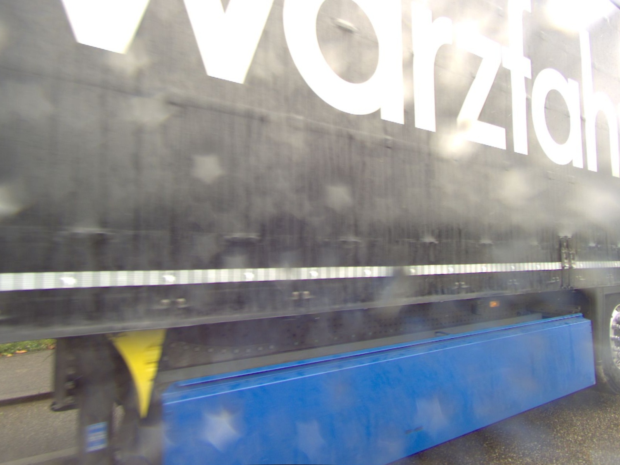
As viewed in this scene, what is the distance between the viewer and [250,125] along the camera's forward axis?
159 cm

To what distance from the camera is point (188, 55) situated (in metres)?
1.45

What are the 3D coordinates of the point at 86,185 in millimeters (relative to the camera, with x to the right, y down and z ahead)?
(-754, -154, 1255)

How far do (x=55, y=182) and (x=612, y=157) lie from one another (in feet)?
14.0

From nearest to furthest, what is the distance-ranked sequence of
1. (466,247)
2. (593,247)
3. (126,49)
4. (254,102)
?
(126,49)
(254,102)
(466,247)
(593,247)

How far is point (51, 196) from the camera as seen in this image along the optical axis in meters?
1.26

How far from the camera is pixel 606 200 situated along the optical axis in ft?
12.0

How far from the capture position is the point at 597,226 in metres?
3.35

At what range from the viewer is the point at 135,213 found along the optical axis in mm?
1359

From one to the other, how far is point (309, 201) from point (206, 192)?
50 cm

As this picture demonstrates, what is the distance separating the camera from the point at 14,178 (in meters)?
1.07

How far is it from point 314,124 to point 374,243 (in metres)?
0.64

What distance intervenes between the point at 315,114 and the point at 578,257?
2.58m

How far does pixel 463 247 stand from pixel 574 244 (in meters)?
1.25

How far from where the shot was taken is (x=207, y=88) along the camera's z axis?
1501 mm

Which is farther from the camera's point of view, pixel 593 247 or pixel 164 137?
pixel 593 247

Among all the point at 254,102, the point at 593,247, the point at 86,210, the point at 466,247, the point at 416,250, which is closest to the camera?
the point at 86,210

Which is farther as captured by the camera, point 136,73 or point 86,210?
point 136,73

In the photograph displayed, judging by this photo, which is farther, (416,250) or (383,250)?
(416,250)

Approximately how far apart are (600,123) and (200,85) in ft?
12.3

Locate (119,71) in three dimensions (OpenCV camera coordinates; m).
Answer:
(-0.69, -0.56, 1.36)

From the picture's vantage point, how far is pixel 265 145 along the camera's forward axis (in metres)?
1.64

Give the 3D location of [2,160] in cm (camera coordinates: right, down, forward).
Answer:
(-92, -21, 110)
